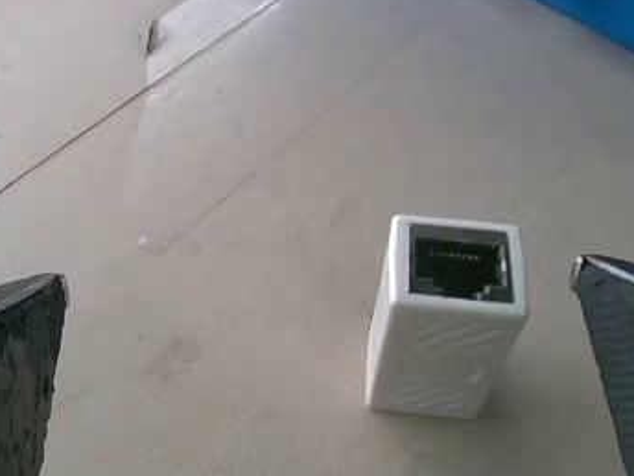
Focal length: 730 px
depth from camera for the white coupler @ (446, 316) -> 0.12 meters
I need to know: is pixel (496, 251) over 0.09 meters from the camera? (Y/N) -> Y
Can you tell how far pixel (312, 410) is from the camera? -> 0.14 meters
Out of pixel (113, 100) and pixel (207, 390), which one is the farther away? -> pixel (113, 100)
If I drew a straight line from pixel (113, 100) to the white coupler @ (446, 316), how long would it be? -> 0.12 meters
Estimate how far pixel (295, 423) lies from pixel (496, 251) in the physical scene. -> 0.05 meters
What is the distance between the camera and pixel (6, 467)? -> 0.07 meters
